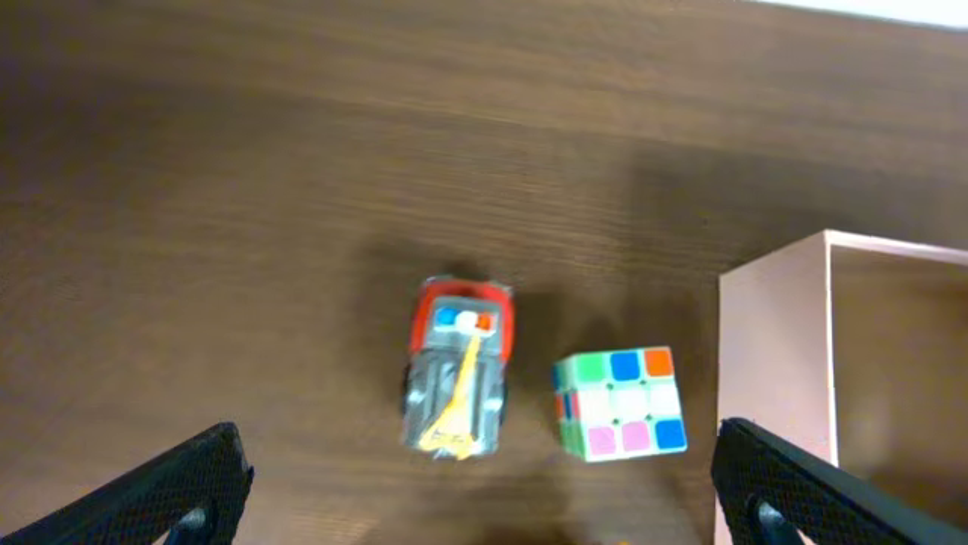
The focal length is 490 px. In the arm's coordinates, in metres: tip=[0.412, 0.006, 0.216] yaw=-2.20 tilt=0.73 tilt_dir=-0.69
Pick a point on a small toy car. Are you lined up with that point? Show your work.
Small toy car: pixel (459, 368)
Spot straight below the gripper: (463, 427)
Offset right in the picture ≈ -0.003 m
Offset up in the picture ≈ 0.028 m
Picture right, in the arm's axes = (cos(yaw), sin(yaw)) = (cos(-2.20), sin(-2.20)) = (-0.589, -0.808)
Picture up, in the arm's axes = (-sin(yaw), cos(yaw)) = (0.808, -0.589)
Move = offset right · picture right + offset up · picture up = -0.003 · (-0.589, -0.808) + 0.028 · (0.808, -0.589) = (0.024, -0.014) m
New position = tip + move = (0.412, 0.006) + (0.024, -0.014) = (0.436, -0.008) m
Length of the move = √(0.024² + (-0.014)²) = 0.028 m
Lined up (within 0.02 m)? 0.028 ≥ 0.02, so no
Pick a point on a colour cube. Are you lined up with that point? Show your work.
Colour cube: pixel (619, 401)
Spot straight below the gripper: (463, 427)
Offset right in the picture ≈ 0.084 m
Offset up in the picture ≈ 0.013 m
Picture right, in the arm's axes = (cos(yaw), sin(yaw)) = (cos(-2.20), sin(-2.20)) = (-0.589, -0.808)
Picture up, in the arm's axes = (-sin(yaw), cos(yaw)) = (0.808, -0.589)
Move = offset right · picture right + offset up · picture up = 0.084 · (-0.589, -0.808) + 0.013 · (0.808, -0.589) = (-0.039, -0.076) m
New position = tip + move = (0.412, 0.006) + (-0.039, -0.076) = (0.373, -0.070) m
Length of the move = √((-0.039)² + (-0.076)²) = 0.085 m
Lined up (within 0.02 m)? 0.085 ≥ 0.02, so no
